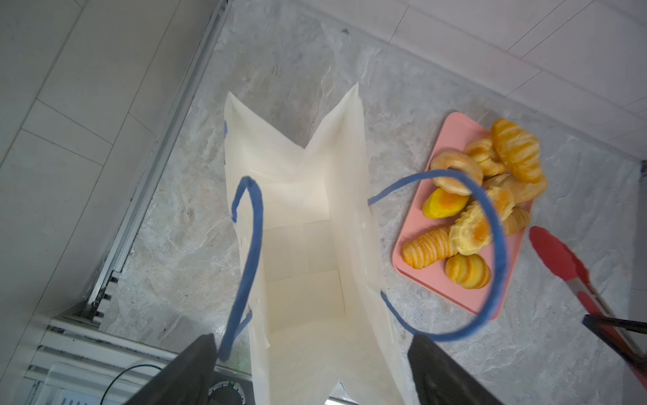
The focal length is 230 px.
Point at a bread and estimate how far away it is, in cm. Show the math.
Pixel: (430, 248)
Edges: (403, 259), (449, 239)
Apparent size = sqrt((449 - 403)^2 + (259 - 239)^2) = 50 px
Actual size: about 10.2 cm
Distance = focal length * actual size / apparent size = 230 * 10.2 / 50 = 46.9 cm
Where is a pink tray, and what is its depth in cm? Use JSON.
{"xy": [461, 131], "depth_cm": 52.6}
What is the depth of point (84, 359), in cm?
37.0
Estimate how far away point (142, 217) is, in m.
0.416
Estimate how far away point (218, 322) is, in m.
0.410
